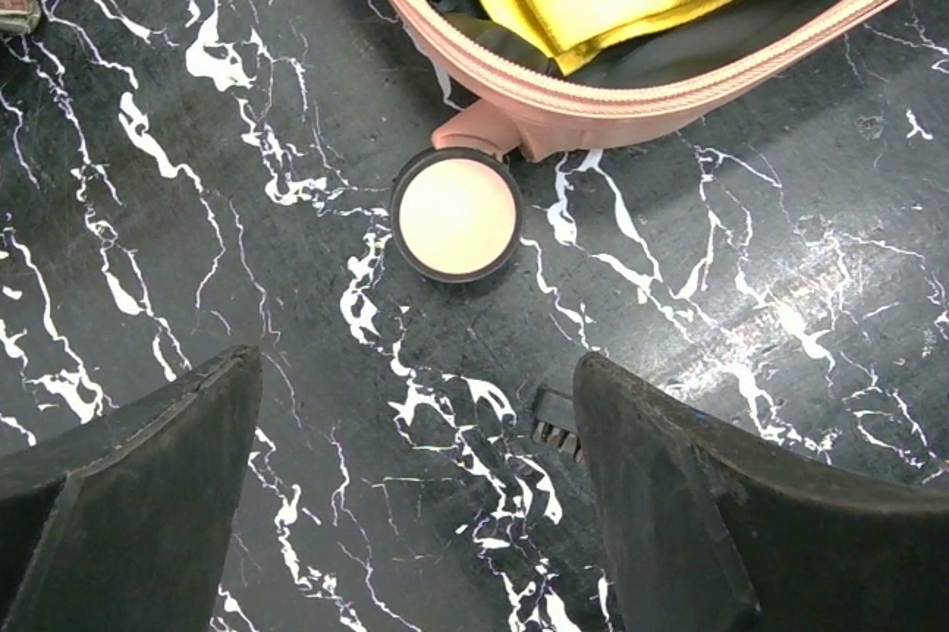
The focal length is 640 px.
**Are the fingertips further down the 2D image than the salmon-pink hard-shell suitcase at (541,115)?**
yes

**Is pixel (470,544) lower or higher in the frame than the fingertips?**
lower

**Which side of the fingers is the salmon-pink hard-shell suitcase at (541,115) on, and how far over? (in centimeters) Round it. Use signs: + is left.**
-4

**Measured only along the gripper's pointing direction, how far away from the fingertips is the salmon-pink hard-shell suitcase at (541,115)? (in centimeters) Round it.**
8

